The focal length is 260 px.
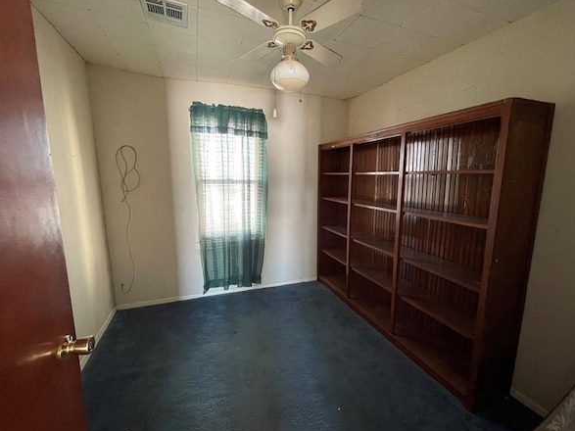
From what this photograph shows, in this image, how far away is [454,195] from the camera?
6.69 ft

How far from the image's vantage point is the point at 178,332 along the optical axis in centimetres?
248

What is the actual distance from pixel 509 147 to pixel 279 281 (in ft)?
9.12

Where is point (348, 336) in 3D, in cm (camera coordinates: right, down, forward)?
(56, 110, 238)

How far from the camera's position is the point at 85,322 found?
2154 millimetres

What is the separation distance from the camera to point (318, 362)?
206 cm

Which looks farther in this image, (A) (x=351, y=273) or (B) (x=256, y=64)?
(A) (x=351, y=273)

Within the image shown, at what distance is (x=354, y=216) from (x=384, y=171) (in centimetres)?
85

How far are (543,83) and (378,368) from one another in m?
2.17

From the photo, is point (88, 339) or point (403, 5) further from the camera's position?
point (403, 5)

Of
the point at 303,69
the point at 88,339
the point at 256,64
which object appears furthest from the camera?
the point at 256,64

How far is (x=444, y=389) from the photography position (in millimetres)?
1782

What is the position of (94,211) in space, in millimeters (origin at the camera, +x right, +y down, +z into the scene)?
(-1755, -39, 2478)

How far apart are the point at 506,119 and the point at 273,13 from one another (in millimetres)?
1469

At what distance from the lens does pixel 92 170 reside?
2479 millimetres

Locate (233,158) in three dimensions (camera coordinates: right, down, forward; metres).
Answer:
(-0.59, -0.64, 2.96)

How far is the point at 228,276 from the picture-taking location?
3.15 m

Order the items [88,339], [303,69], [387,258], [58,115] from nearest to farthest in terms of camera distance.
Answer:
[88,339] < [303,69] < [58,115] < [387,258]

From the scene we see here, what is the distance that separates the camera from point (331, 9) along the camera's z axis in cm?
123

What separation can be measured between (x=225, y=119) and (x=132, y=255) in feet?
5.76

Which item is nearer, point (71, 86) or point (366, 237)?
point (71, 86)

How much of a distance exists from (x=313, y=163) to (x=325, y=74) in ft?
3.55

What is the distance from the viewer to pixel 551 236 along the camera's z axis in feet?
4.93
